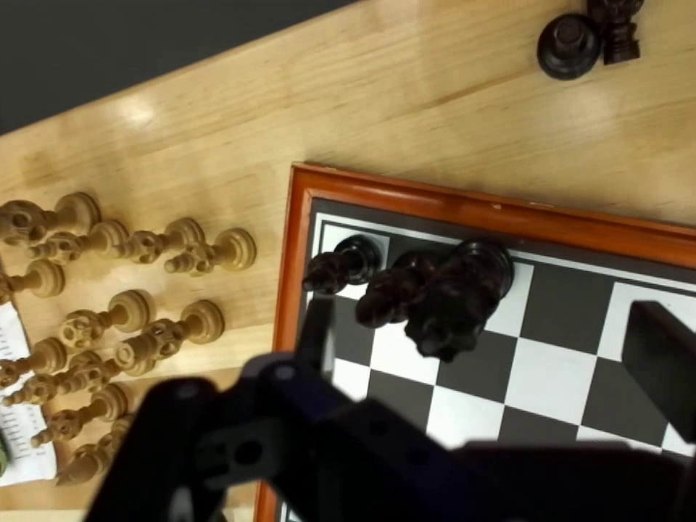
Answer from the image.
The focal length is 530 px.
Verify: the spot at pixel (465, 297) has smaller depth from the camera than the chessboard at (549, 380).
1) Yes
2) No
1
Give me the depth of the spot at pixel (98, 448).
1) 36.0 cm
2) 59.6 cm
1
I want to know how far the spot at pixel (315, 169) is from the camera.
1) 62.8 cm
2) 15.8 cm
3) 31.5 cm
3
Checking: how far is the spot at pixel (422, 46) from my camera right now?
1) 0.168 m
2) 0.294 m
2
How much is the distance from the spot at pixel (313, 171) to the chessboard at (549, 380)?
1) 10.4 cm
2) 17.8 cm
2
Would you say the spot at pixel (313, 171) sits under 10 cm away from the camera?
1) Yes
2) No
2
